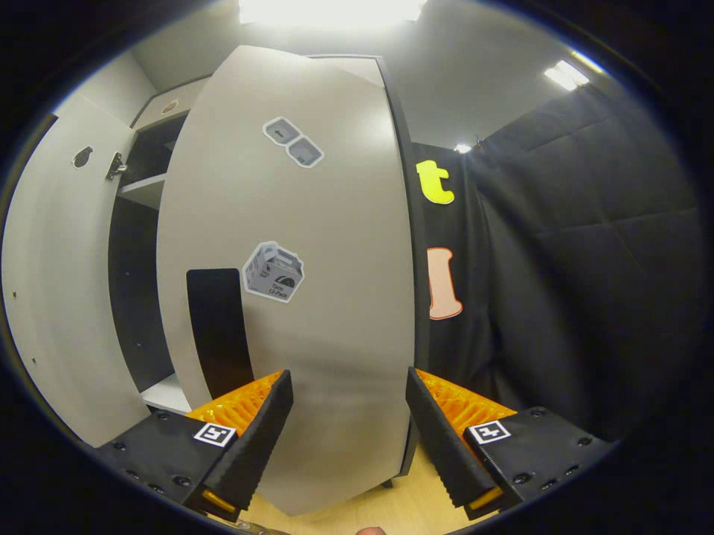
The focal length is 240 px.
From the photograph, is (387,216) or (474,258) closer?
(387,216)

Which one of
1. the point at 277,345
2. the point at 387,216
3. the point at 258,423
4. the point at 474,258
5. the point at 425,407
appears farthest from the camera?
the point at 474,258

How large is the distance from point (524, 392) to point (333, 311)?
3.157 feet

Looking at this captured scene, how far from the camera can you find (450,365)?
2.778 ft

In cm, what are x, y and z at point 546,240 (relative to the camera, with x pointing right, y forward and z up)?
(70.0, 66.2, 11.8)

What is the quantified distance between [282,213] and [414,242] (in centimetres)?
15.7

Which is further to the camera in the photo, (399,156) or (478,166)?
(478,166)

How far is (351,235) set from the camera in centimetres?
25.7

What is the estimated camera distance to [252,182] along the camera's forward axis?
23.2 centimetres

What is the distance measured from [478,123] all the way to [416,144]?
42.1 cm

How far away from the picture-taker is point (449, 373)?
2.765 ft

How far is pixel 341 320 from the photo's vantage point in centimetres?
25.2

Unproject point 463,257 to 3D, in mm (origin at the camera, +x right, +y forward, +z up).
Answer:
(465, 955, 51)

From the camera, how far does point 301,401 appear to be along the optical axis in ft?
0.788

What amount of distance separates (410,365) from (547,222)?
812 millimetres

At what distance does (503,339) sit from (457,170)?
0.951m

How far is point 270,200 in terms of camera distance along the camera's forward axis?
23.7 centimetres

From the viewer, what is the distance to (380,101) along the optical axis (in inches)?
11.01

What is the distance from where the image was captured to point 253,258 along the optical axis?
230 millimetres

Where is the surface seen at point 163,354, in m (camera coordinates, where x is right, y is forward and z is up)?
(-0.441, 0.372, -0.226)

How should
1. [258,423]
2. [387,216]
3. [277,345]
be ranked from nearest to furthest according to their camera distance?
[258,423] → [277,345] → [387,216]

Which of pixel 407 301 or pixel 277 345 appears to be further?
pixel 407 301

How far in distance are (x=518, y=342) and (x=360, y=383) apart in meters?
0.828
